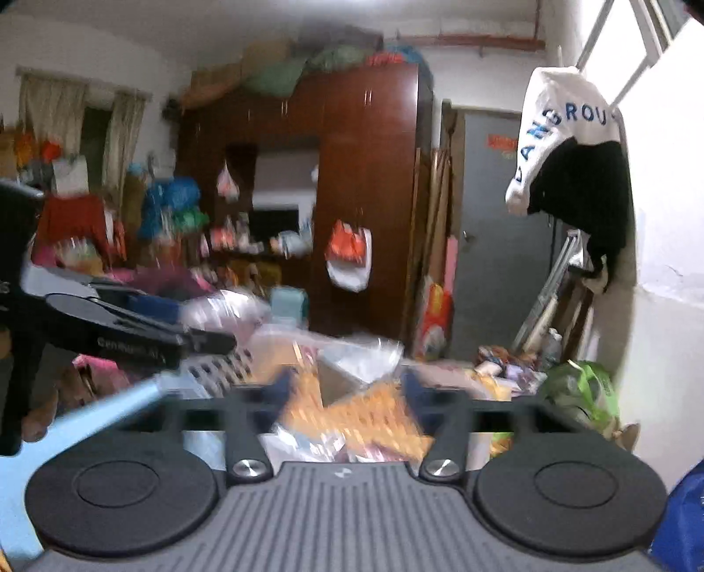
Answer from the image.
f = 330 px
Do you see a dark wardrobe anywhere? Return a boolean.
True
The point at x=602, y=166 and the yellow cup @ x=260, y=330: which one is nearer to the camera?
Yellow cup not visible.
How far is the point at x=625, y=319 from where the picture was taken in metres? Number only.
0.80
